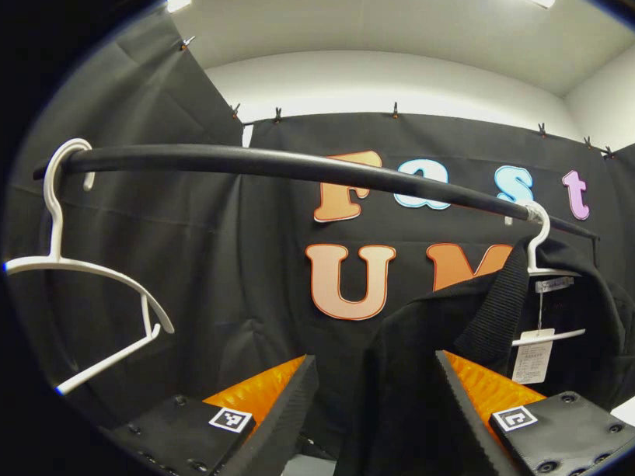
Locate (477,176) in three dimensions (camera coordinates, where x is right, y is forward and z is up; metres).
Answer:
(0.620, 0.809, 0.288)

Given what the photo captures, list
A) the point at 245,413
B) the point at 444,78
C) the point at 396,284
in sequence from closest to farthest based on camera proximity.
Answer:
the point at 245,413 < the point at 396,284 < the point at 444,78

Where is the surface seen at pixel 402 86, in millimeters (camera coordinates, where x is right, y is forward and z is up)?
(437, 1147, 1024)

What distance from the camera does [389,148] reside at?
0.99 metres

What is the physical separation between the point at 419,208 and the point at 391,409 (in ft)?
2.43

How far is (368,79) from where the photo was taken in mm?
1218

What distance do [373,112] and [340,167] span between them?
1155 millimetres

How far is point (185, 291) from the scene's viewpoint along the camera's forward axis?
0.68 metres

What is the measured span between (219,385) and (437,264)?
3.006ft

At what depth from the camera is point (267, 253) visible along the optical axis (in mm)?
972

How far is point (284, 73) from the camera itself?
4.440 feet

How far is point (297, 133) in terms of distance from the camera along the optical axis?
1.08m

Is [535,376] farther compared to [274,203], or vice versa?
[274,203]

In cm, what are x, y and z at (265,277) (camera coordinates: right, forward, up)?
(-20.9, 95.3, -17.2)

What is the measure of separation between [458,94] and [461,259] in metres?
1.18

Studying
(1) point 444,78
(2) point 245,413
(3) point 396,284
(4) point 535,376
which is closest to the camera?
(2) point 245,413

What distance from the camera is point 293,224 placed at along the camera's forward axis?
96.2 centimetres

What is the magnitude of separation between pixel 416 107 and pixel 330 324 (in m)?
1.23

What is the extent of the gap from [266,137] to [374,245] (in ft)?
2.54

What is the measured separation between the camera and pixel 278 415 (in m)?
0.08

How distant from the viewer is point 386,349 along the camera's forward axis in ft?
0.88

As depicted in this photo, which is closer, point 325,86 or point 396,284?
point 396,284

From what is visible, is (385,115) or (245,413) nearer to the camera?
(245,413)
